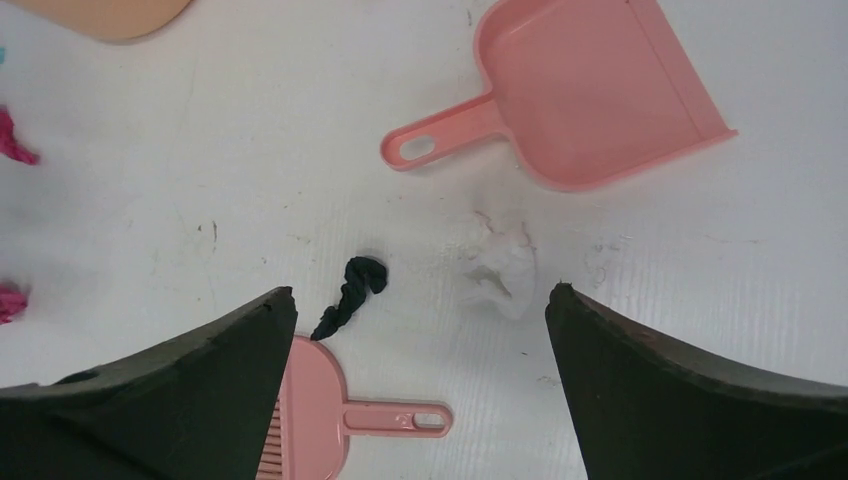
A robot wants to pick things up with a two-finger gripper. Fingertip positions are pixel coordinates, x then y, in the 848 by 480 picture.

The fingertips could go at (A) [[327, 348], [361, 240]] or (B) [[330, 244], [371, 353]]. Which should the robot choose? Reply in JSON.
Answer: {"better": "A", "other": "slips"}

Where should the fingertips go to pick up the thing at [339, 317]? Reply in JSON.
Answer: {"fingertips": [[321, 345], [381, 248]]}

